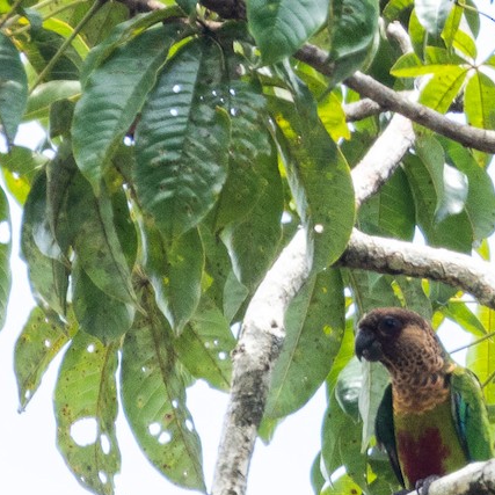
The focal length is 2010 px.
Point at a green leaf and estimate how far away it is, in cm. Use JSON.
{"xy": [181, 140], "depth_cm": 107.3}
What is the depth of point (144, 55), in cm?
107.9
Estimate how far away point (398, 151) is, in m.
1.428
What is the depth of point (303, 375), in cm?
139.7
